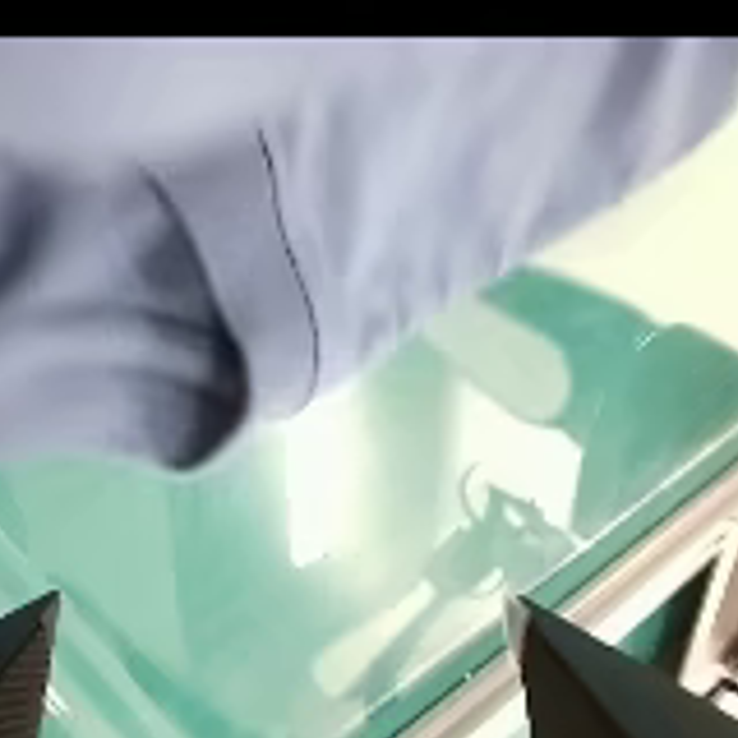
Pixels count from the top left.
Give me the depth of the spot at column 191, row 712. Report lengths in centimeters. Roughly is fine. 31cm.
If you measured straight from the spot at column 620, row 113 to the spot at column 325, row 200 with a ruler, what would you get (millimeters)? 106mm.
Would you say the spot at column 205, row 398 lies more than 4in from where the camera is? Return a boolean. True
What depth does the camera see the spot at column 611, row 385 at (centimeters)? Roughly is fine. 39cm.
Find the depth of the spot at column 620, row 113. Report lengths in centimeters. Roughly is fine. 31cm.
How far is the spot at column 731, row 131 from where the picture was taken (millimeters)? 361mm.
